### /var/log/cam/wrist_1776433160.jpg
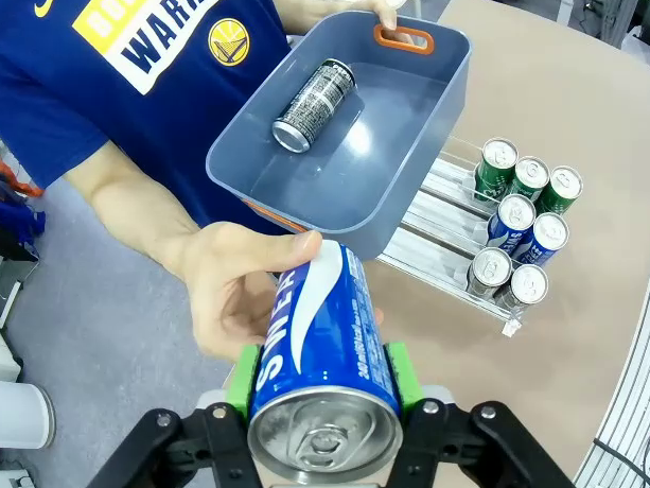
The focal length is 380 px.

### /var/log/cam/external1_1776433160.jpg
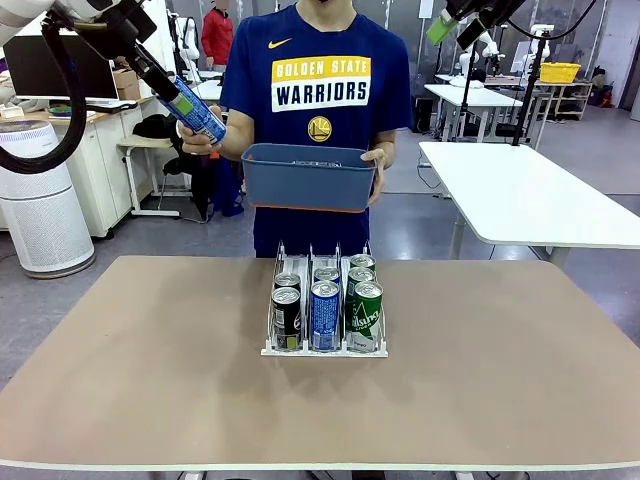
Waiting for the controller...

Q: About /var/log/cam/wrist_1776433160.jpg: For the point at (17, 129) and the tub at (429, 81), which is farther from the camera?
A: the tub at (429, 81)
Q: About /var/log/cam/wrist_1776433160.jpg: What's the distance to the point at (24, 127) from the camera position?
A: 12.6 in
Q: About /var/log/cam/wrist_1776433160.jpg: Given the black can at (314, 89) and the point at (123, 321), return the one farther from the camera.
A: the point at (123, 321)
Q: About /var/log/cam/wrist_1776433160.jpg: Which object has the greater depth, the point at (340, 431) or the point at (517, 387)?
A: the point at (517, 387)
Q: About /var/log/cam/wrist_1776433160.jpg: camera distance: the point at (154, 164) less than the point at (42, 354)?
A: yep
